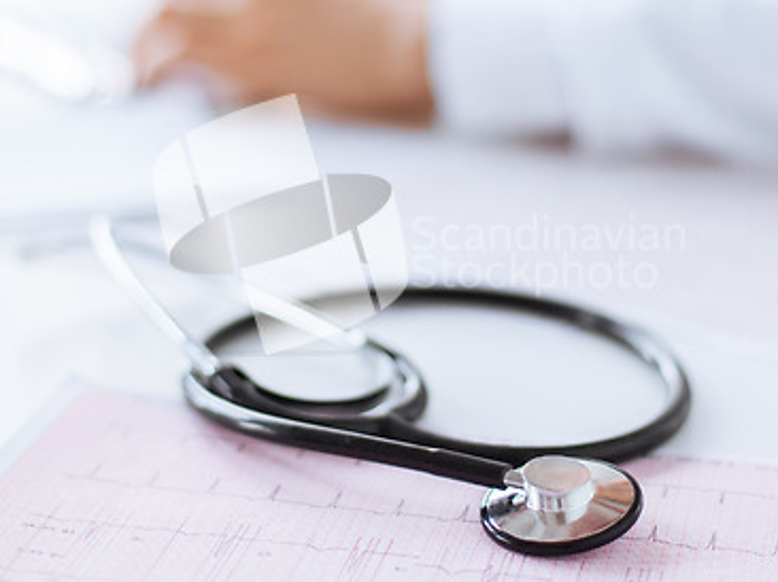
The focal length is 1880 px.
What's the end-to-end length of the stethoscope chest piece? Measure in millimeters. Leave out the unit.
46
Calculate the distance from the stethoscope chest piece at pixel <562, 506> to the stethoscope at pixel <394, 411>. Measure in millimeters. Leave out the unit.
74
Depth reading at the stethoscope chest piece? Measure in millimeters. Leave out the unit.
542
